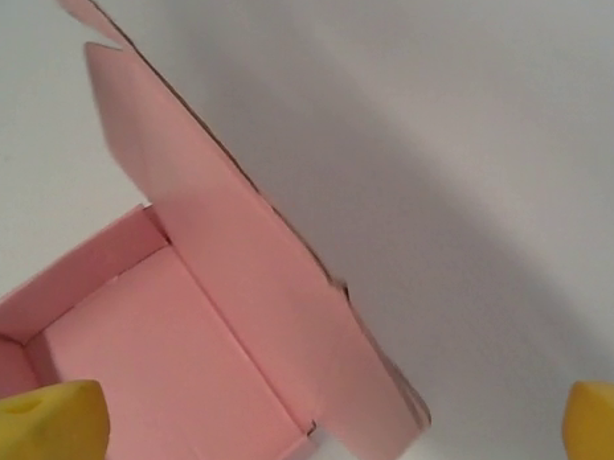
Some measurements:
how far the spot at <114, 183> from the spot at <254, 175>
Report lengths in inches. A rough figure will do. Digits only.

4

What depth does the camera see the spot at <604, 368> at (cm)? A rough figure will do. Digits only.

25

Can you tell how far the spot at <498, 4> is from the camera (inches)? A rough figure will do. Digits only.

15

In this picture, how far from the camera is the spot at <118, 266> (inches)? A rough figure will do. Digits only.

12

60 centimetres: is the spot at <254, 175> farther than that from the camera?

no

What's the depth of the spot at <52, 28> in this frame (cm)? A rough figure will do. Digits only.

42

